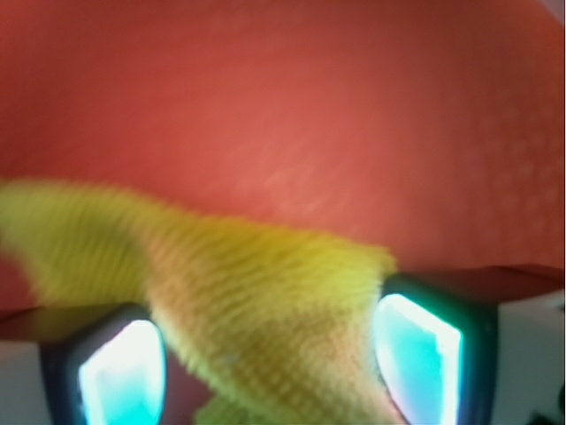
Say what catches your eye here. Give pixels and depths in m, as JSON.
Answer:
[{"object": "cloth", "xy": [257, 311], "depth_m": 0.080}]

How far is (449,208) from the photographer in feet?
0.292

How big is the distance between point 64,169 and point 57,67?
3.4cm

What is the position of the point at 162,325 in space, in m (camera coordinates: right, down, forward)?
(-0.029, 0.030, 0.079)

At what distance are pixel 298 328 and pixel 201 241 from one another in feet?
0.119

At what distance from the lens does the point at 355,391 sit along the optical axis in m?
0.077

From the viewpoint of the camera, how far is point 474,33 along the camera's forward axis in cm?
9.4

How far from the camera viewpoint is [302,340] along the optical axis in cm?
7.9

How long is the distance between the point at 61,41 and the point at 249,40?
62mm

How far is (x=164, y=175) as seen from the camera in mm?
87

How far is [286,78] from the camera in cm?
9.0

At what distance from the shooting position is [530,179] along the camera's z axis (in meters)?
0.091

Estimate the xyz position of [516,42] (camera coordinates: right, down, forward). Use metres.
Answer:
(0.092, -0.064, 0.095)

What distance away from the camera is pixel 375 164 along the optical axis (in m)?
0.090
